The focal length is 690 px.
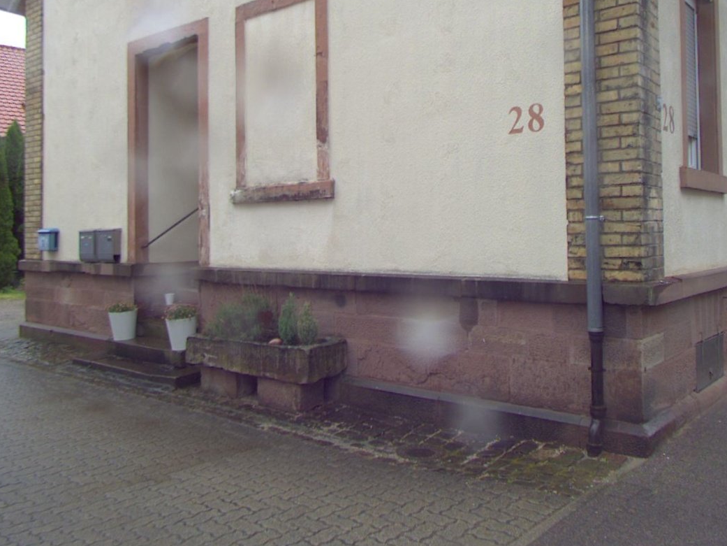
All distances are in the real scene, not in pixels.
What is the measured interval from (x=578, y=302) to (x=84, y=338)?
6882 mm

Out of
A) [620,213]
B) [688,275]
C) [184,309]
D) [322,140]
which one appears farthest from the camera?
[184,309]

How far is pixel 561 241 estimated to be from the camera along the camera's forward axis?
16.9ft

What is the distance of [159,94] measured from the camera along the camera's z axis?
887cm

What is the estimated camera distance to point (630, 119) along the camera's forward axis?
4.70 meters

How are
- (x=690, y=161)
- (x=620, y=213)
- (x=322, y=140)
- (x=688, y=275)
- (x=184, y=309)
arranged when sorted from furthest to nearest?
1. (x=184, y=309)
2. (x=322, y=140)
3. (x=690, y=161)
4. (x=688, y=275)
5. (x=620, y=213)

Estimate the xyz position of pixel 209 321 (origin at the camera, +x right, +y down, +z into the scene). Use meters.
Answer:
(-1.52, 0.46, 6.80)

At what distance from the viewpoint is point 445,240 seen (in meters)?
5.76

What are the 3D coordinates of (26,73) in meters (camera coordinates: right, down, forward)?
(-5.19, -2.95, 10.32)

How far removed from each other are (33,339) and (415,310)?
22.0ft

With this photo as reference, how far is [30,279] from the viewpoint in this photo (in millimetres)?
10473

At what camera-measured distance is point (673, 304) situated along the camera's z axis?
5203mm

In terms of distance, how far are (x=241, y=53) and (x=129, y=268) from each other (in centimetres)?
305

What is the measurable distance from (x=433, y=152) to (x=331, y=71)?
4.59ft

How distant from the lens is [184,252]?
9278 mm

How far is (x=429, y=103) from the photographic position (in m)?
5.80

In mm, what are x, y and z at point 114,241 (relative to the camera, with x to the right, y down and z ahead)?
(-3172, -385, 8716)

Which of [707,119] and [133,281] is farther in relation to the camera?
[133,281]

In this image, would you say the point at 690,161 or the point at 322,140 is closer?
the point at 690,161

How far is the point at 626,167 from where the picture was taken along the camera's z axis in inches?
186

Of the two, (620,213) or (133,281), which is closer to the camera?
(620,213)

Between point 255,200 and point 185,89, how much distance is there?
291cm

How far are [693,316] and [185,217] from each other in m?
6.21
